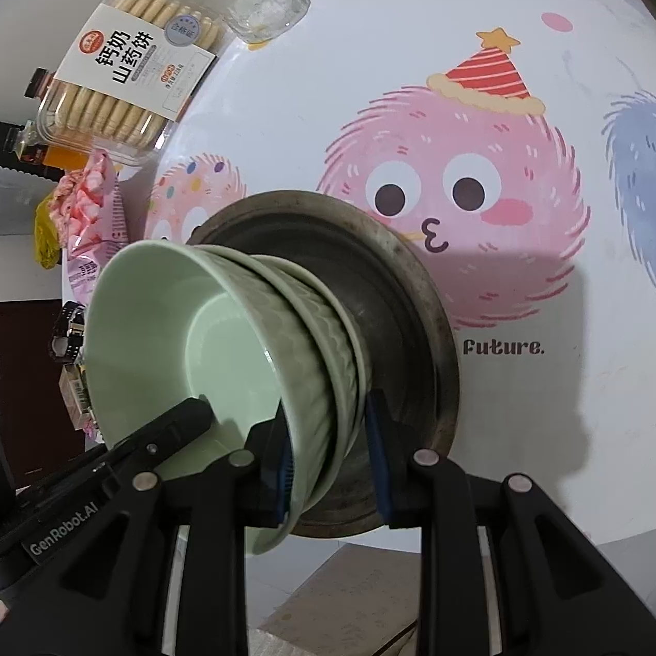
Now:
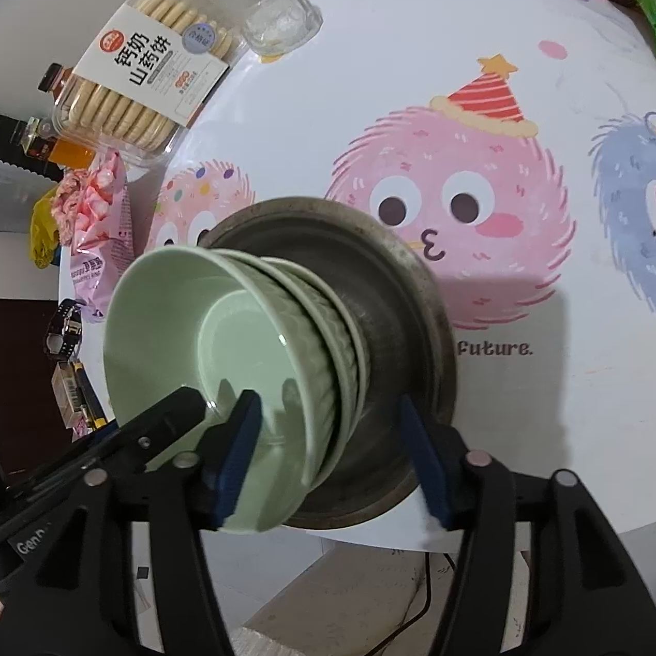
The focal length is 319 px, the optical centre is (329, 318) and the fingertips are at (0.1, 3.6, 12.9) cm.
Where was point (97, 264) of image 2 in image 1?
[92, 268]
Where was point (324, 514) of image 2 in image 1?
[323, 523]
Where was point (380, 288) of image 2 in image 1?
[377, 285]
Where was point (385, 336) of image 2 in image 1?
[385, 334]
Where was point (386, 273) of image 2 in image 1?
[381, 270]
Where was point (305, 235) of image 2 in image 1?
[294, 230]
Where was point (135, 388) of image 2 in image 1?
[121, 401]
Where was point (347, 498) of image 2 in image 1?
[347, 507]
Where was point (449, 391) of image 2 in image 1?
[450, 395]
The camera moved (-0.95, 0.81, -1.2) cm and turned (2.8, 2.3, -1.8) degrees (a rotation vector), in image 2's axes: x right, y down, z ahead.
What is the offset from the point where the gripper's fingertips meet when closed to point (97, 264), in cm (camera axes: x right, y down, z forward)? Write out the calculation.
In image 1: (92, 268)
Lens distortion: too large to triangulate
Depth by eye ≈ 23.9 cm
Right of the camera ≈ -21.9 cm
Down from the camera ≈ -5.0 cm
Offset = (right, down, depth) − fingertips = (-21.9, -5.0, 23.9) − (0.1, 3.6, 12.9) = (-22.0, -8.6, 11.0) cm
Is that point where the fingertips would close? no
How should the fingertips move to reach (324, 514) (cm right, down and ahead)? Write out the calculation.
In image 1: (323, 523)
Lens distortion: too large to triangulate
Depth by eye ≈ 15.0 cm
Right of the camera ≈ -0.3 cm
Down from the camera ≈ 10.7 cm
Offset = (right, down, depth) − fingertips = (-0.3, 10.7, 15.0) − (0.1, 3.6, 12.9) = (-0.4, 7.1, 2.1) cm
Is that point where the fingertips would close? no
